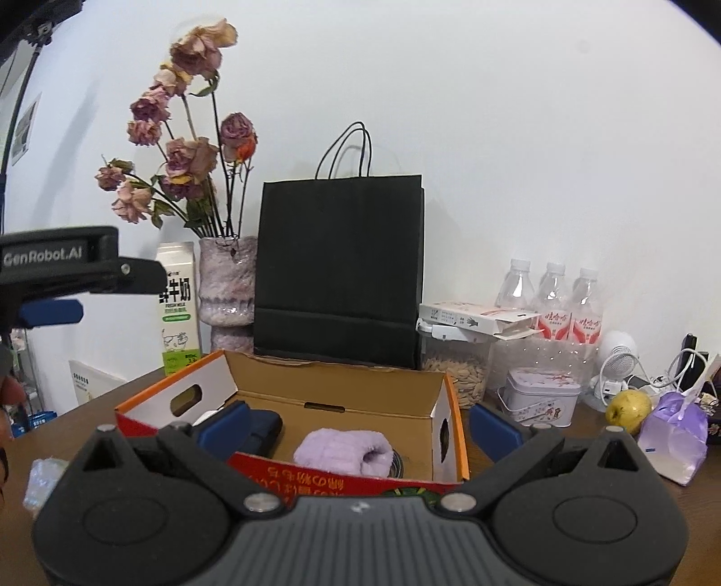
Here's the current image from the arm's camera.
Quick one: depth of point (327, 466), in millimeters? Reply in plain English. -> I'd estimate 235 millimetres.
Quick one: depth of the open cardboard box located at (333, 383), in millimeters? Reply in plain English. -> I'd estimate 460 millimetres.
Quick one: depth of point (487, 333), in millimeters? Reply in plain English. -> I'd estimate 405 millimetres.
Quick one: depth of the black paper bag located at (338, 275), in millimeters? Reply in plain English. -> I'd estimate 475 millimetres.
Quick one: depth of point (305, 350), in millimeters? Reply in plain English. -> I'd estimate 510 millimetres.
